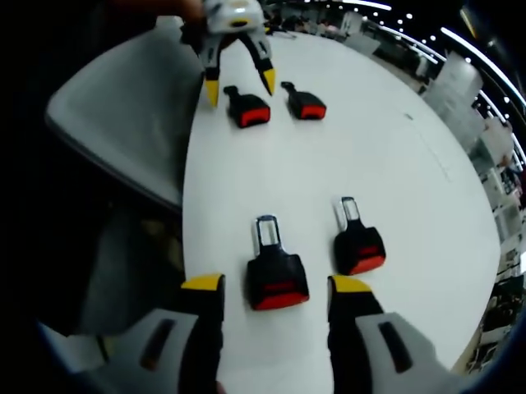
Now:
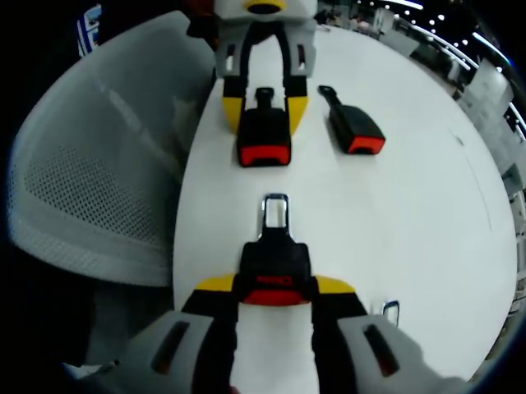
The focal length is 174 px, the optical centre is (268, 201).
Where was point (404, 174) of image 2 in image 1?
[346, 131]
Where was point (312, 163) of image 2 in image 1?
[277, 125]
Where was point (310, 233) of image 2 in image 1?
[278, 159]
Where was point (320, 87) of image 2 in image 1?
[282, 83]
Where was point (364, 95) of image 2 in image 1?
[317, 86]
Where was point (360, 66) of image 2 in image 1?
[317, 66]
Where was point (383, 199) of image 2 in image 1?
[328, 143]
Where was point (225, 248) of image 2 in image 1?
[223, 171]
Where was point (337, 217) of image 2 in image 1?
[296, 151]
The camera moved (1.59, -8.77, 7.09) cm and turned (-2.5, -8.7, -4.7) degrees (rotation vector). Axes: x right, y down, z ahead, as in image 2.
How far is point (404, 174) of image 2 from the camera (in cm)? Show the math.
Same point in image 1: (346, 131)
Lens distortion: too large to triangulate
Depth by eye ≈ 16.7 cm
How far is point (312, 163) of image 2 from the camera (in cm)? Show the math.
Same point in image 1: (277, 125)
Lens distortion: too large to triangulate
Depth by eye ≈ 17.0 cm
